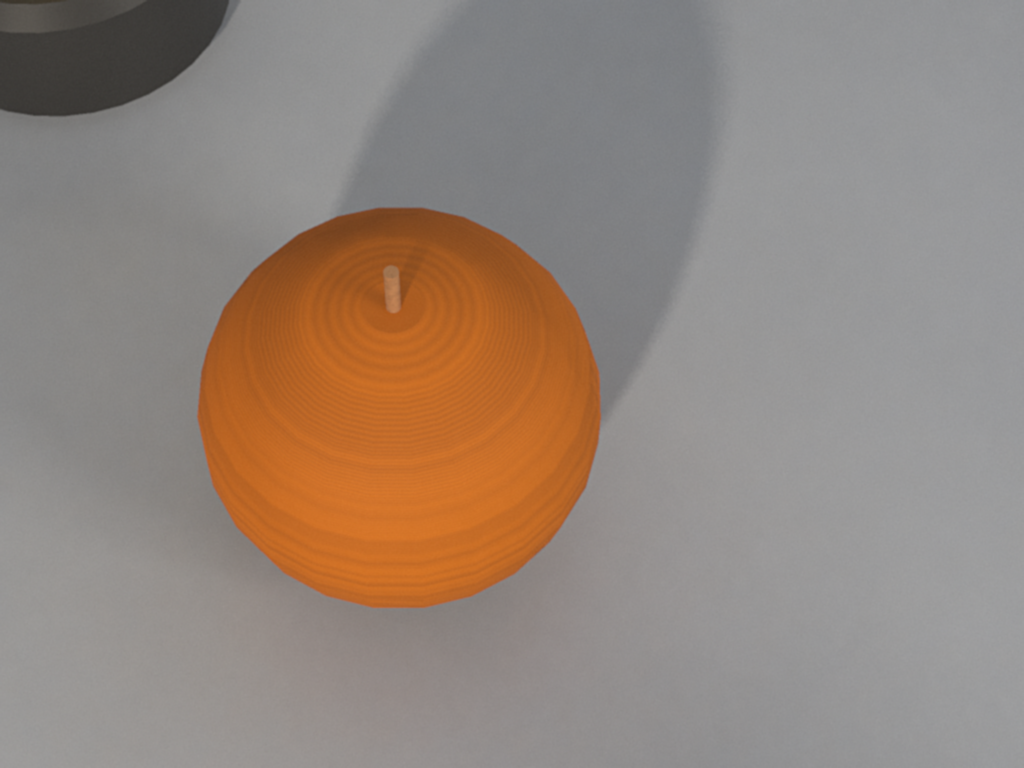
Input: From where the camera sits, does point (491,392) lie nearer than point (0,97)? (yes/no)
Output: yes
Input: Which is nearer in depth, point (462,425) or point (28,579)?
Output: point (462,425)
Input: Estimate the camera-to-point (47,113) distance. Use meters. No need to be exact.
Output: about 0.43m
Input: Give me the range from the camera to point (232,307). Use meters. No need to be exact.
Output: about 0.35m
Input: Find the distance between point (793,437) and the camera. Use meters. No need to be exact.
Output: about 0.39m
